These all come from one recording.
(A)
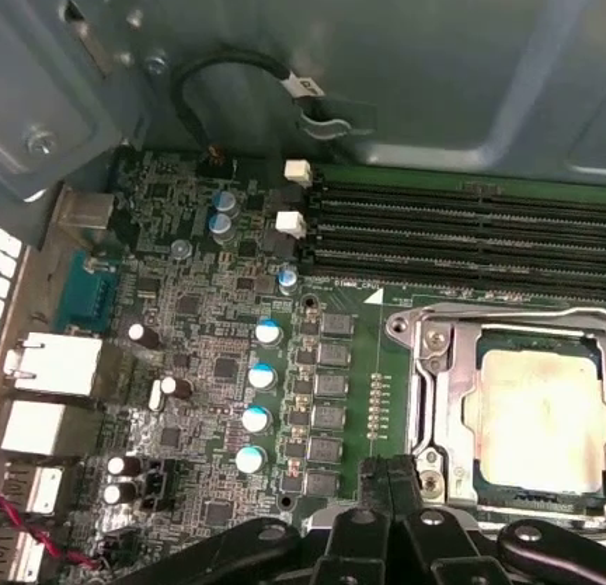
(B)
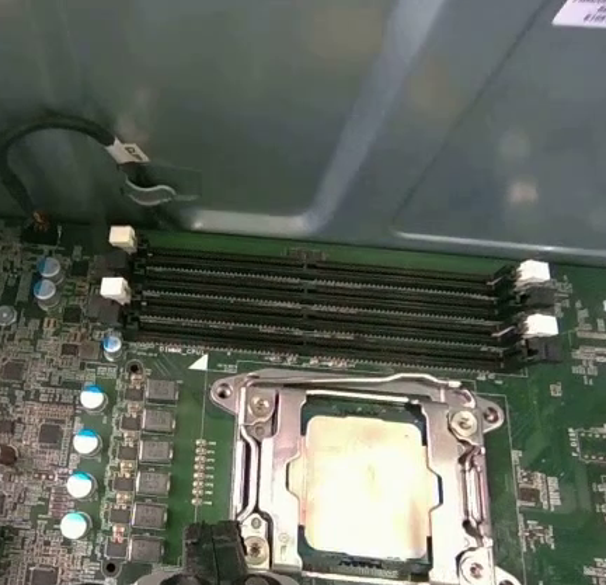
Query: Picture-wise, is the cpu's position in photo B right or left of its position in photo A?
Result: left
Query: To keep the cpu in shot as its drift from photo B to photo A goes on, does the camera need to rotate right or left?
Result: right
